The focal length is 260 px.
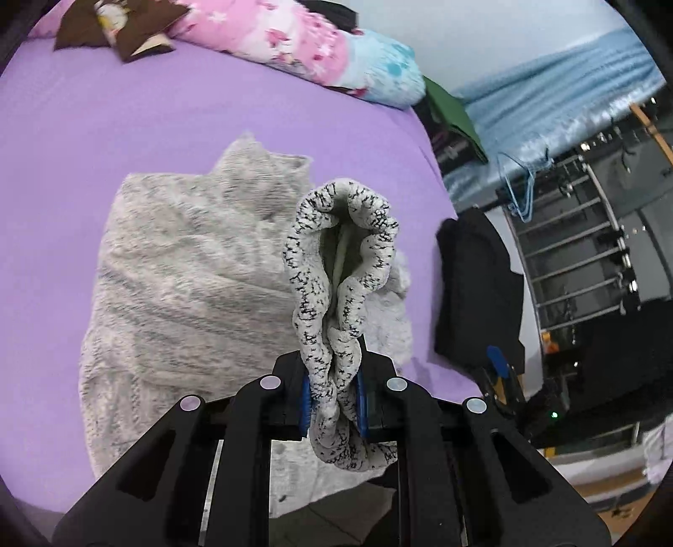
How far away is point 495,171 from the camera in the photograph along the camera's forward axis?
3.151ft

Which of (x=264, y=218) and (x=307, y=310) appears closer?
(x=307, y=310)

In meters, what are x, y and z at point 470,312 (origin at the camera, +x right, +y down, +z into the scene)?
(0.305, 0.082, 0.517)

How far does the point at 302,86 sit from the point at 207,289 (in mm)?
666

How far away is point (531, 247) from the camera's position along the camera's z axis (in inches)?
39.94

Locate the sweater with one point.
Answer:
[189,286]

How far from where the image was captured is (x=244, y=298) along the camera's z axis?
33.3cm

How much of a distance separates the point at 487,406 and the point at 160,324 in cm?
31.9

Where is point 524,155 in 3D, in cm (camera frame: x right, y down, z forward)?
(85.3, -53.1, 82.9)

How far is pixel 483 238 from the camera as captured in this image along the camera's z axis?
22.66 inches

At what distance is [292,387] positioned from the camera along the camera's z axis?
0.077 meters

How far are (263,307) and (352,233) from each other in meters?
0.284

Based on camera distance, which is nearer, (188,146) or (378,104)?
(188,146)

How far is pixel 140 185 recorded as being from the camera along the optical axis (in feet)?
0.797

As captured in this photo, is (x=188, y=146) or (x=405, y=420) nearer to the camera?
(x=405, y=420)

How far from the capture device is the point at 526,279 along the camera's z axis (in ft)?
3.374

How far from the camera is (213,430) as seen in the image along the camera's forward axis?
2.40 inches

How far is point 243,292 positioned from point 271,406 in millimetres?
286
